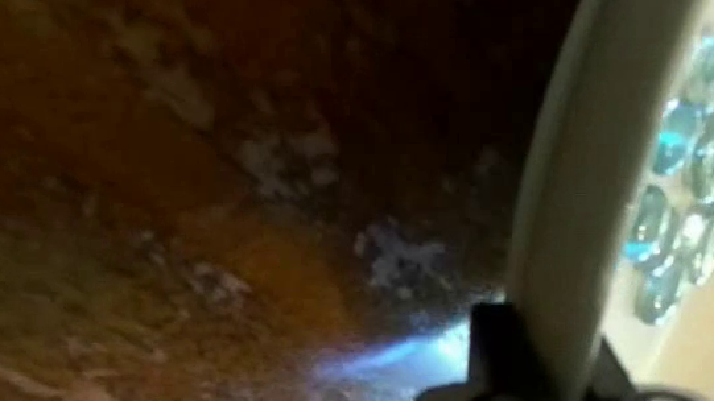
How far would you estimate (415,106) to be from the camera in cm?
19.6

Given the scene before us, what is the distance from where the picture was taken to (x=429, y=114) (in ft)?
0.66

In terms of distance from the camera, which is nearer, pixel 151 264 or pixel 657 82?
pixel 657 82

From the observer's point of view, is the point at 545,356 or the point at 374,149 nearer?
the point at 545,356

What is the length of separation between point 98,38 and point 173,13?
1.3cm

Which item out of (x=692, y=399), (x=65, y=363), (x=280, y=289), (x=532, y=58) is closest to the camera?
(x=692, y=399)

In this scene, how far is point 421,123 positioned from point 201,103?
5.9 centimetres

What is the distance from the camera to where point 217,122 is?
0.16 meters

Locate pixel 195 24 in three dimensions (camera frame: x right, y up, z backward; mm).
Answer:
(-24, 26, -148)

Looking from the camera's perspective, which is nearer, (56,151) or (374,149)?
(56,151)

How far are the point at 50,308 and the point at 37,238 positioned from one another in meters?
0.01

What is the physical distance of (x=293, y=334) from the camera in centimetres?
19.6

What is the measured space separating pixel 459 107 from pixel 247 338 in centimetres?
6.7

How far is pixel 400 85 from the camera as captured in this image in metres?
0.19

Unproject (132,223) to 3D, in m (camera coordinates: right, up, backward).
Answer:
(-0.035, -0.004, -0.153)

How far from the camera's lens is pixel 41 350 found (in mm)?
149

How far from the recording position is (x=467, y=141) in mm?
215

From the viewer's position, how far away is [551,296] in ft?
0.48

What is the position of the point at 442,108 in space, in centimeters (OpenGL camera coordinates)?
(1.8, 1.9, -20.3)

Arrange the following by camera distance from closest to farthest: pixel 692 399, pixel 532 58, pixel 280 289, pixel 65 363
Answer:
pixel 692 399, pixel 65 363, pixel 280 289, pixel 532 58

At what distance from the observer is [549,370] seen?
5.63 inches

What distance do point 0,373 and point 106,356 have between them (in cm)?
1.9

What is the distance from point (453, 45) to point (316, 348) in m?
0.07
